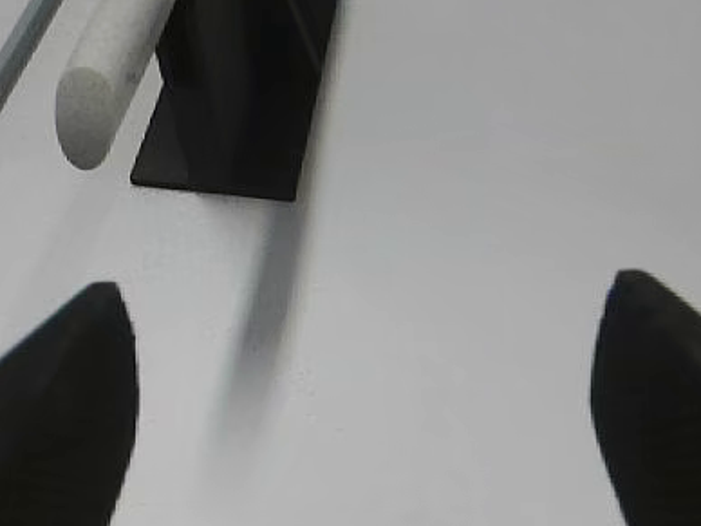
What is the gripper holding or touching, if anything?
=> The gripper isn't holding anything that can be seen; there is only empty space between its two fingers.
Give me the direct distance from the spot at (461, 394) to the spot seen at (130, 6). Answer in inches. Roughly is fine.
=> 8 in
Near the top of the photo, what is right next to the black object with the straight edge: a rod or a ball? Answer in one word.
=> Rod
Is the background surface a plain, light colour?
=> Yes, the background surface is a plain, pale grey or white.
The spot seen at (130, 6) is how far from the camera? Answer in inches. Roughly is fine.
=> 11 in
